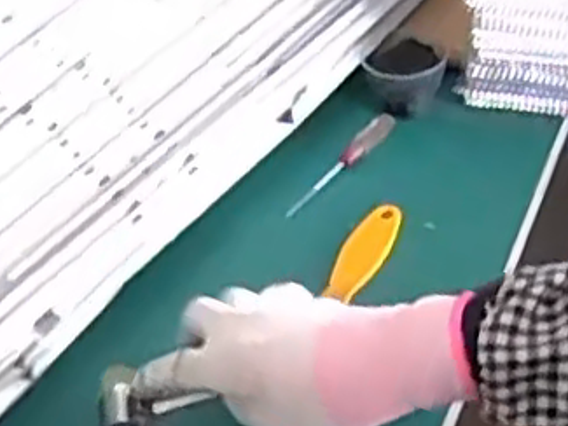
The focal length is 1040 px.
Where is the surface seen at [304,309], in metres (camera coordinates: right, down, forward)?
(0.012, 0.051, 0.562)

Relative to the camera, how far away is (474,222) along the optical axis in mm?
781

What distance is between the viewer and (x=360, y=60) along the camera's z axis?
80.0 centimetres

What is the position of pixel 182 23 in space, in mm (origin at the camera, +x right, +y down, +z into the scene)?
(-74, -140, 766)

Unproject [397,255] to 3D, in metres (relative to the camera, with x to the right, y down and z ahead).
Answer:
(0.086, 0.031, 0.781)

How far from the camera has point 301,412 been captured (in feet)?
1.702

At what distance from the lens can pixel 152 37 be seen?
2.447 feet

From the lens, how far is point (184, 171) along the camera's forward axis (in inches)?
26.07

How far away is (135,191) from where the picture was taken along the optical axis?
656 mm

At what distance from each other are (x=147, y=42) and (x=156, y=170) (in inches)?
4.59

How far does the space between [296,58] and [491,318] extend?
345 millimetres

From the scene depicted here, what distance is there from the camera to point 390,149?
77.9 centimetres

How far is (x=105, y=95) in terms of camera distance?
70.5 cm

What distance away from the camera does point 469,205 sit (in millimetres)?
782
